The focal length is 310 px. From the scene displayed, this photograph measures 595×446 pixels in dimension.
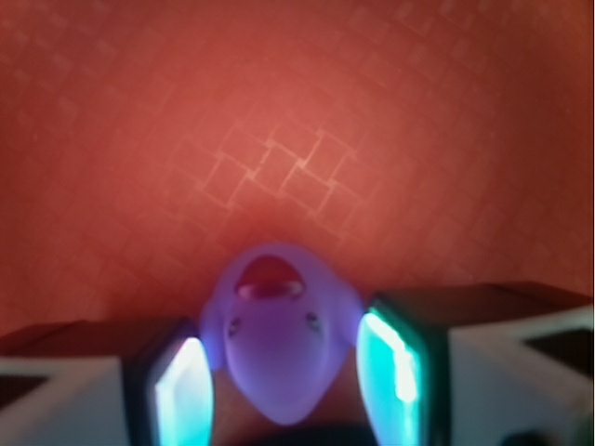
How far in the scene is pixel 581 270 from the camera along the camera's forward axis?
2.92 inches

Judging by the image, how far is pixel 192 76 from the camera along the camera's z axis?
0.228ft

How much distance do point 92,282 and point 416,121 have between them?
0.085m

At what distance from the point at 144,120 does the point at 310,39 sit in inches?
1.69

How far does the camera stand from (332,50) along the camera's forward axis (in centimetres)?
7.1

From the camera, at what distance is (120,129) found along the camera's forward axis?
6.9 centimetres

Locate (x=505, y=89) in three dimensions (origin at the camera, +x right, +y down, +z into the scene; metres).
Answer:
(0.056, -0.035, 0.072)

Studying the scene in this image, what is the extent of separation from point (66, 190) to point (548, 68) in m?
0.126

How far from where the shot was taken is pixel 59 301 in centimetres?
6.9

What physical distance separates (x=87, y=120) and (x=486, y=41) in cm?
10.0

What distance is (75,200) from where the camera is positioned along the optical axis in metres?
0.069

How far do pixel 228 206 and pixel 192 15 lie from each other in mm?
46

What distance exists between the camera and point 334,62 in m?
0.071

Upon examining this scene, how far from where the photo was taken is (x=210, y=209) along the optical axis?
0.070 m

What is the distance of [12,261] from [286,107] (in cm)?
7.5

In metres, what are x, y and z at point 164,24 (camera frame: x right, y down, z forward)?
(-0.028, -0.048, 0.069)

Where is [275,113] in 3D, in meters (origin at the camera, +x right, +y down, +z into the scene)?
(-0.002, -0.026, 0.070)

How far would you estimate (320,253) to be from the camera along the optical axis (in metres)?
0.071
